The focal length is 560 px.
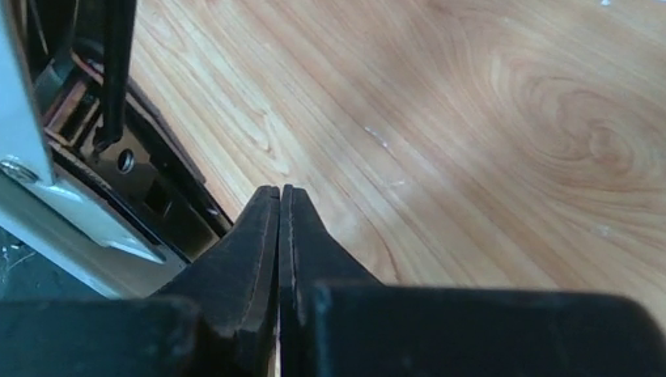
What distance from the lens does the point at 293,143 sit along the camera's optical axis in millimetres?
243

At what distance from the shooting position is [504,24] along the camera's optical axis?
0.202 metres

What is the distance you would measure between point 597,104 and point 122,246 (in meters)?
0.150

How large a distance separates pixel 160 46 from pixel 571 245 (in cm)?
22.4

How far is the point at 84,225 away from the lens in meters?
0.113

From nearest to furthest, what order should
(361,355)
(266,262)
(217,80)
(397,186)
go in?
(361,355) → (266,262) → (397,186) → (217,80)

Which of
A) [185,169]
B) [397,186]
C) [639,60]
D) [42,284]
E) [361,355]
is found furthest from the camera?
[42,284]

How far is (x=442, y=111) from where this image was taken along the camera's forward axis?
210 mm

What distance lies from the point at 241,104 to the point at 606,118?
152 mm

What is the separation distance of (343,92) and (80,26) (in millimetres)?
161

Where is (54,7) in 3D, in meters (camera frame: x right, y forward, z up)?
(-0.038, 0.072, 0.025)

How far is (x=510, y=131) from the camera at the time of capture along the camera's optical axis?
0.646ft

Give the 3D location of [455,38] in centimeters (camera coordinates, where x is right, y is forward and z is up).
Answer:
(4.6, 21.1, 5.6)

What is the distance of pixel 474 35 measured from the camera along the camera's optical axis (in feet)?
0.680

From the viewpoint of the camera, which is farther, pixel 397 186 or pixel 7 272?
pixel 7 272

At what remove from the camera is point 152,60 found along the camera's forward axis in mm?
299

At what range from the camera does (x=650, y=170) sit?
6.89 inches

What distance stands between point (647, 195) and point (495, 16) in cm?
7.8

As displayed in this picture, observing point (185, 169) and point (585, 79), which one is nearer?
point (185, 169)

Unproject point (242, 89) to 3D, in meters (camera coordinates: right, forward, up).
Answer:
(-0.043, 0.261, 0.047)

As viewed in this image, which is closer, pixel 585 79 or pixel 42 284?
pixel 585 79

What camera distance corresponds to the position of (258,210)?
0.413ft

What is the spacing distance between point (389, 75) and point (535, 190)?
2.79 inches
